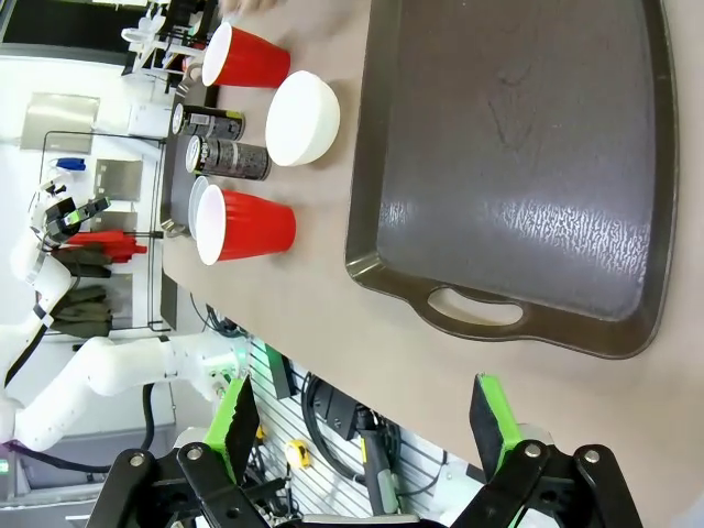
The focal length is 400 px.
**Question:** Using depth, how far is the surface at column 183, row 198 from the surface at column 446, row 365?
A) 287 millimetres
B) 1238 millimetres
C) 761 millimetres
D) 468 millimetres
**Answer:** C

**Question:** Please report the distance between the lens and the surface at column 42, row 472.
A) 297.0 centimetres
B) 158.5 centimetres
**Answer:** A

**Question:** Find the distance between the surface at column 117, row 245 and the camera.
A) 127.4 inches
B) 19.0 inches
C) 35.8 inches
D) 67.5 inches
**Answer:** A

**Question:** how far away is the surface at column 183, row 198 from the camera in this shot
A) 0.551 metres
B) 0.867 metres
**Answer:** B

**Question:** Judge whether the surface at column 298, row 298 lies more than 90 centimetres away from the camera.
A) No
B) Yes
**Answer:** A

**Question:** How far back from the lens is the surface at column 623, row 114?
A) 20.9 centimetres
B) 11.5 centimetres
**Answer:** A

